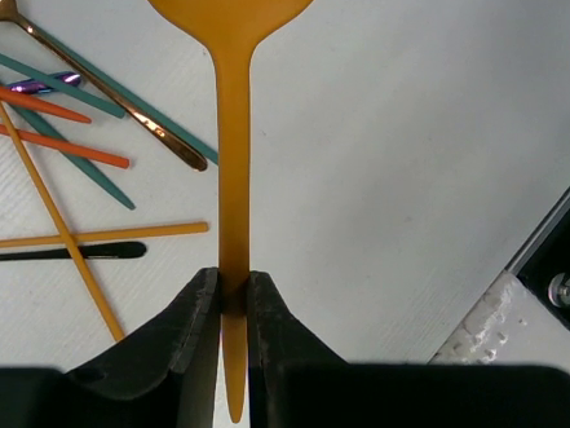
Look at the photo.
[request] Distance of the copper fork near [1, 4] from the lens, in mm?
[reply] 302 millimeters from the camera.
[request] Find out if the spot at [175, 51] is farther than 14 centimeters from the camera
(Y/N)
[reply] Y
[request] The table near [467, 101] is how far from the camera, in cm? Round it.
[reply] About 40 centimeters.
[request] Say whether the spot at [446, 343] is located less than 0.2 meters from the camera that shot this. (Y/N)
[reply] N
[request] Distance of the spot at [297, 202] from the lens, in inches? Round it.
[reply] Depth: 15 inches.
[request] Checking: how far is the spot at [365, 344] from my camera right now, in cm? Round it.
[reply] Maybe 39 centimeters.
